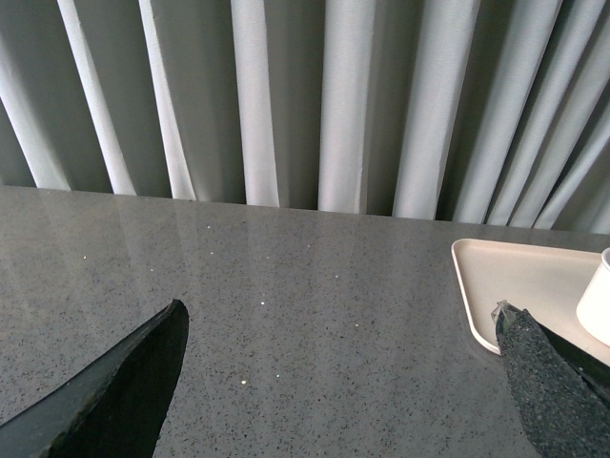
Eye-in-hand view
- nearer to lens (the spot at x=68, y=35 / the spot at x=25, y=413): The spot at x=25, y=413
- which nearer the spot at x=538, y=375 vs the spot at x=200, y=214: The spot at x=538, y=375
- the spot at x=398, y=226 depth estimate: 63.6 centimetres
